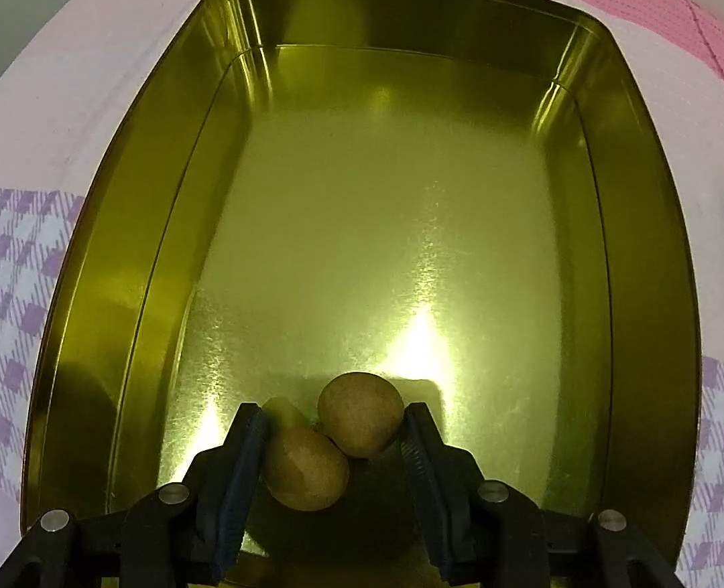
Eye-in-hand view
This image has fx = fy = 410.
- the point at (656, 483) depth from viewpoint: 9 centimeters
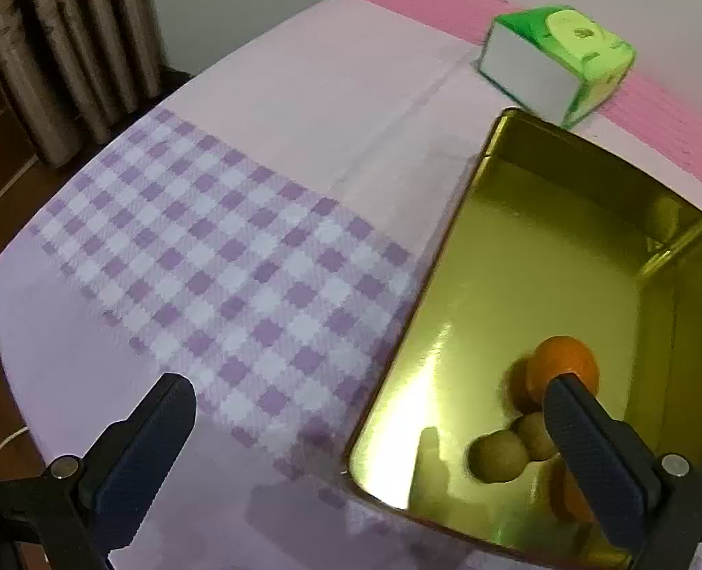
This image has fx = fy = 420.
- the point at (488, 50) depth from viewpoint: 30 centimeters
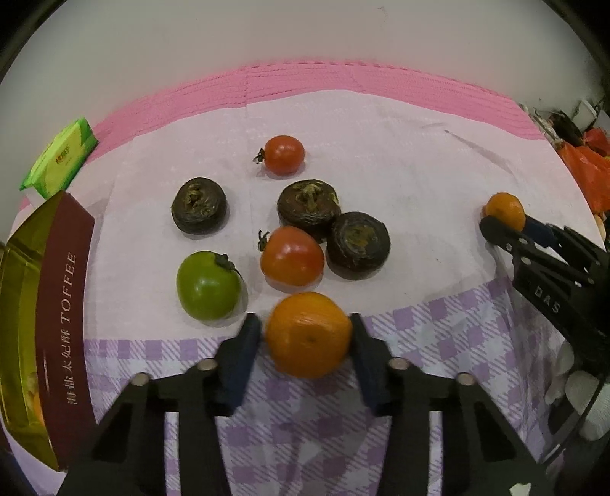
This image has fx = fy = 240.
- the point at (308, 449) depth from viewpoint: 10 centimeters
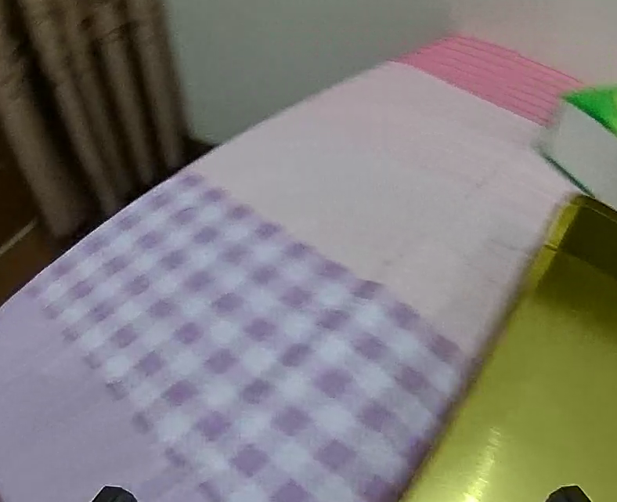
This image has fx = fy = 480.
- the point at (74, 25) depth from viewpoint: 79 centimeters
